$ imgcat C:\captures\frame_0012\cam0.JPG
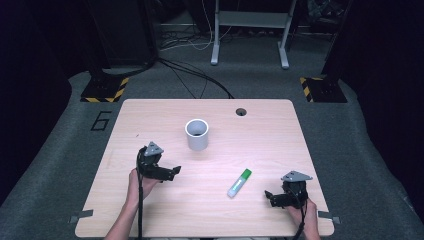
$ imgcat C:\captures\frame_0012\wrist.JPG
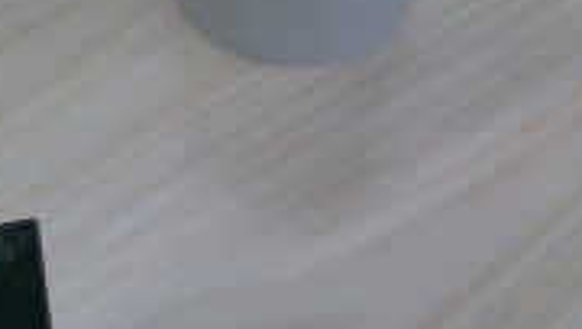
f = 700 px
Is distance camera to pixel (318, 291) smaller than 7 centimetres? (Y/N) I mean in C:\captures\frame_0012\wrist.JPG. N
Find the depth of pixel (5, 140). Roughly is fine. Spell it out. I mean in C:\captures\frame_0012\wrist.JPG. Twenty centimetres
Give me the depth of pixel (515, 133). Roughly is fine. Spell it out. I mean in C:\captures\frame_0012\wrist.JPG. Twenty-one centimetres
